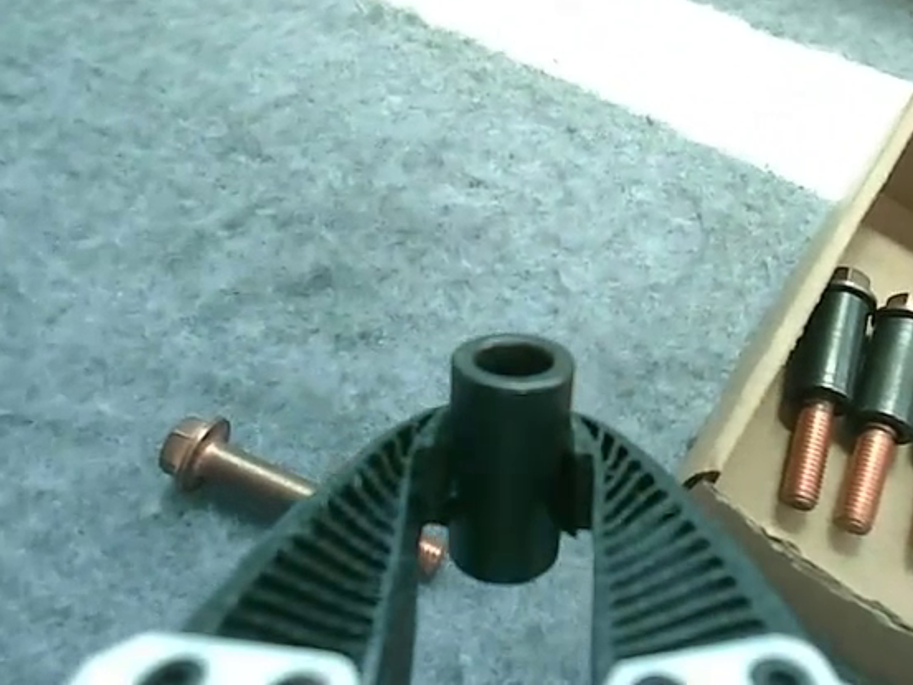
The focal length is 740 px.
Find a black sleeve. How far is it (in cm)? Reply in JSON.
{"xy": [510, 454], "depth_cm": 10.4}
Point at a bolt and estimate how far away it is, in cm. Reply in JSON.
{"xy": [230, 464], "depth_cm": 18.7}
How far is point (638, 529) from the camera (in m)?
0.094
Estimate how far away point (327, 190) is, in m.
0.243
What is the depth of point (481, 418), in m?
0.103
